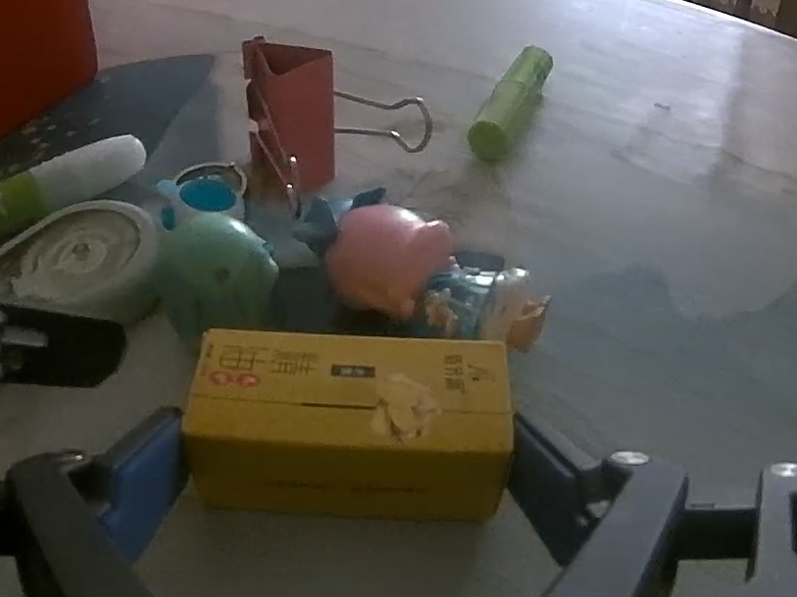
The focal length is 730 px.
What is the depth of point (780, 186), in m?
0.275
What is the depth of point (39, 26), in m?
0.296
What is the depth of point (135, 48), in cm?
37.0
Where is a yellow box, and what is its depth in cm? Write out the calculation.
Location: (348, 419)
Opposite edges: (183, 419), (514, 433)
Span in pixels = √((514 − 183)² + (433 − 419)²) = 331 px
Actual span ≈ 6.1 cm
Depth = focal length × actual span ÷ span in pixels = 730 × 6.1 ÷ 331 = 13.5 cm
